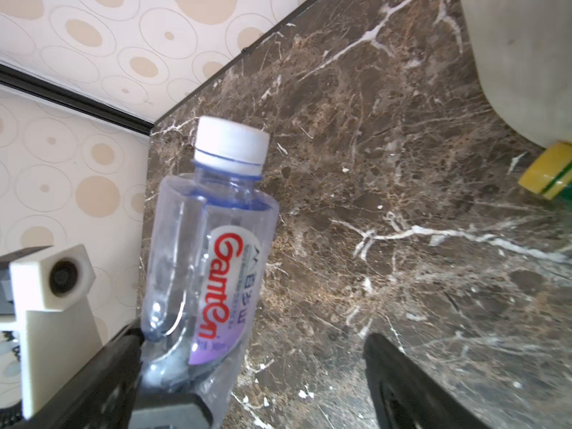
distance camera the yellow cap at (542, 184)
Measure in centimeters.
15.3cm
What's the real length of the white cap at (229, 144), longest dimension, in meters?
0.030m
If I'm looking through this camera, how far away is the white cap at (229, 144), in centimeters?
9.5cm
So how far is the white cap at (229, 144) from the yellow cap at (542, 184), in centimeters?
19.9cm
